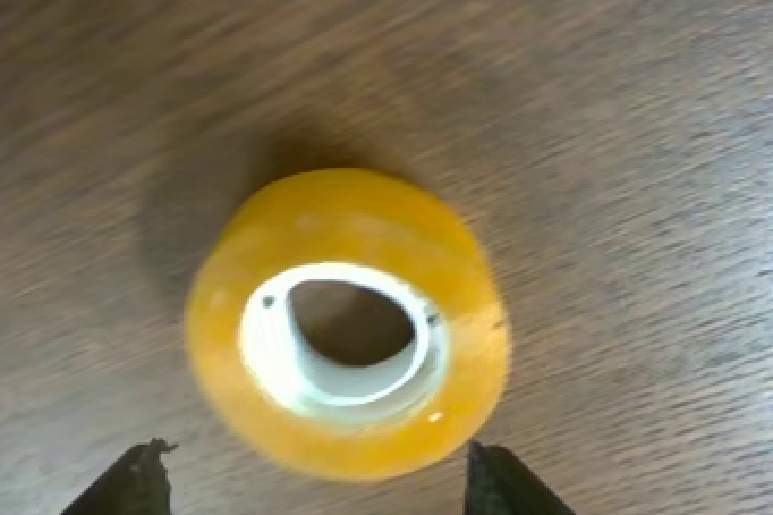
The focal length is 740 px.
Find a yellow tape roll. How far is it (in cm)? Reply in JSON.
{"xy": [336, 225], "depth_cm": 12.2}
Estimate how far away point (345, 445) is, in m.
0.137
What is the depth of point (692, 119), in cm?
12.6
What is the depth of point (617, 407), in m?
0.149
